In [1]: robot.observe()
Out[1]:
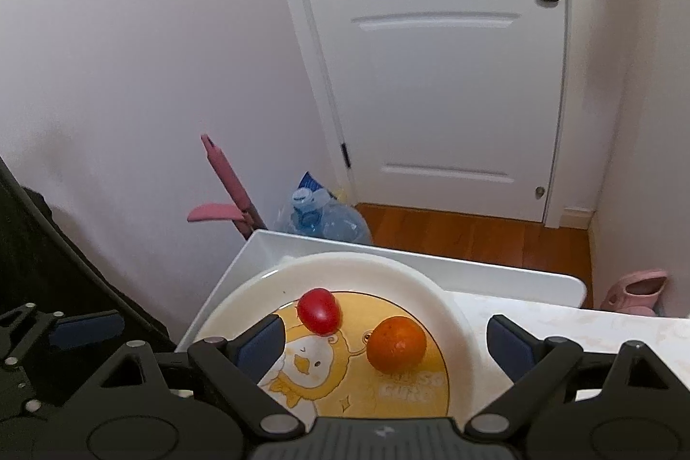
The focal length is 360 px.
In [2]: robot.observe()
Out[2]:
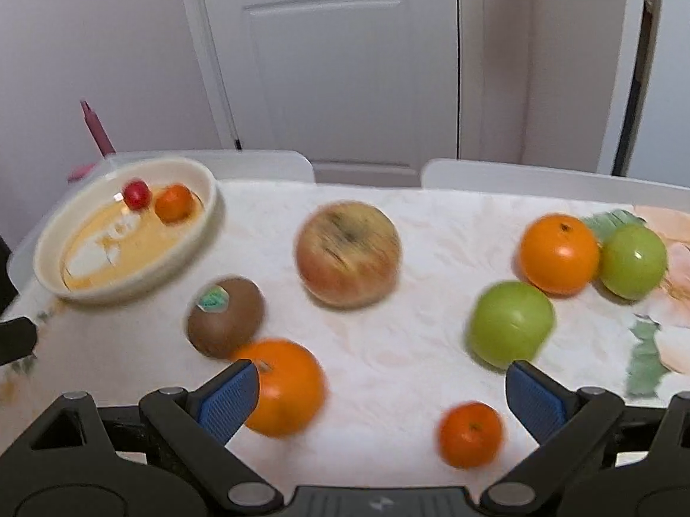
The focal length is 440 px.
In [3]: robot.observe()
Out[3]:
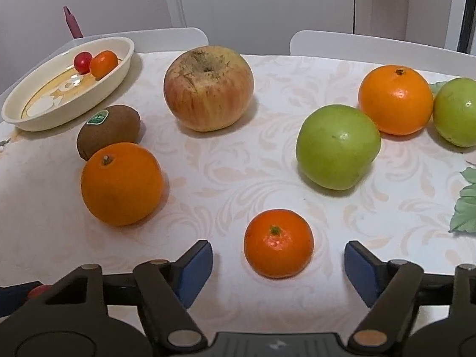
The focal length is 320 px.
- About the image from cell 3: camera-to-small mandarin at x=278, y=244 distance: 14.2 cm
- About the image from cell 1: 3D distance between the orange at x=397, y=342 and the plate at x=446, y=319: 3.7 cm
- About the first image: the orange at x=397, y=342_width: 3.9 cm
